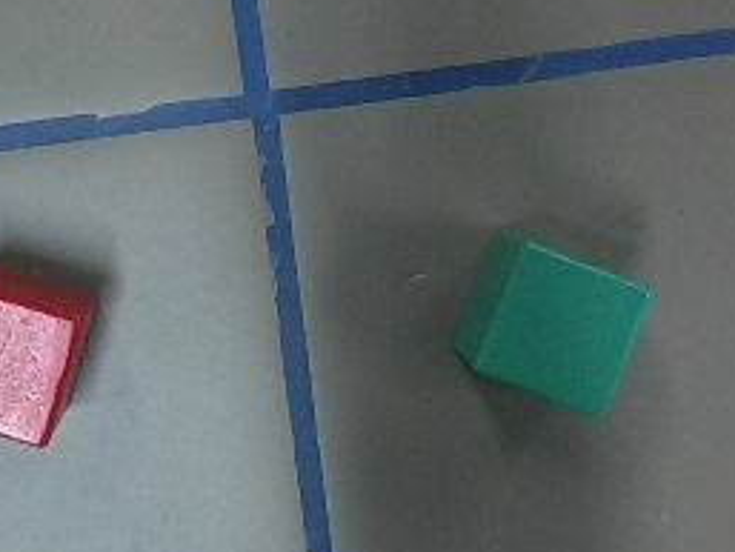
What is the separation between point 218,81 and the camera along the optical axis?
0.494m

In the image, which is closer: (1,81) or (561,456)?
(1,81)

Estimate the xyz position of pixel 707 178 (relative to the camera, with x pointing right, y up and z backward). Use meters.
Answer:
(0.127, 0.037, -0.518)

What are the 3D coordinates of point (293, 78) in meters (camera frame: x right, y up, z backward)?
(-0.028, 0.074, -0.497)

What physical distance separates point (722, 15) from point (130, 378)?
26.2 cm

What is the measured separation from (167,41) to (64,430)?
155mm

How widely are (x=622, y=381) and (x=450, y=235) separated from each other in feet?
0.284

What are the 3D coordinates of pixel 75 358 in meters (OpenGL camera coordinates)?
(-0.104, -0.030, -0.469)

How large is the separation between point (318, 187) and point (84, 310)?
10.0cm

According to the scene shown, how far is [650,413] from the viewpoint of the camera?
0.528 meters

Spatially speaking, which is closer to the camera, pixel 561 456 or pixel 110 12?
pixel 110 12

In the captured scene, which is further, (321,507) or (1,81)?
(321,507)

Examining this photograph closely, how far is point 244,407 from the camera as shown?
0.513 m

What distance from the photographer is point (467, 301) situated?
1.686ft

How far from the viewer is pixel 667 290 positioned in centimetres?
52.2

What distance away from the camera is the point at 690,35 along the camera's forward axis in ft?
1.671

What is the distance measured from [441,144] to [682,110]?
3.57 inches

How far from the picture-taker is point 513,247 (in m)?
0.478

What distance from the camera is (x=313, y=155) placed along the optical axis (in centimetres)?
50.2

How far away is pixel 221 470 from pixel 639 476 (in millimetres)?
160

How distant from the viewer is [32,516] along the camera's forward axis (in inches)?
20.12
